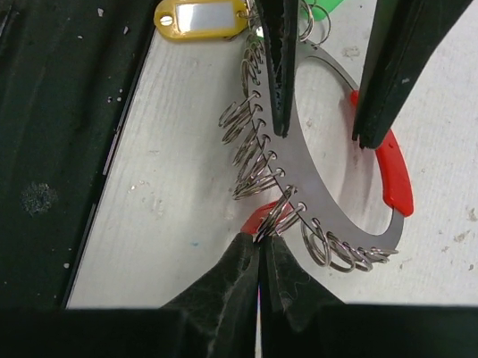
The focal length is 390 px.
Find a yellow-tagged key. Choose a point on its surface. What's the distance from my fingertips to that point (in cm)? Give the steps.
Where the fingertips would meet: pixel (258, 244), depth ≈ 14.9 cm
Yellow-tagged key: pixel (201, 16), depth ≈ 20.8 cm
Forward = object depth − fingertip depth = 20.8 − 14.9 = 5.9 cm
Right of the fingertips ≈ -3.2 cm
Down from the fingertips ≈ -11.5 cm
Straight-line distance = √(forward² + right² + down²) = √(5.9² + (-3.2)² + (-11.5)²) = 13.3 cm
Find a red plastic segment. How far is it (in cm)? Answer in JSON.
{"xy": [396, 181], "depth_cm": 20.9}
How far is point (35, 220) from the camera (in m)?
0.187
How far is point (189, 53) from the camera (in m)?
0.208
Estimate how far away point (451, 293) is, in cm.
24.0
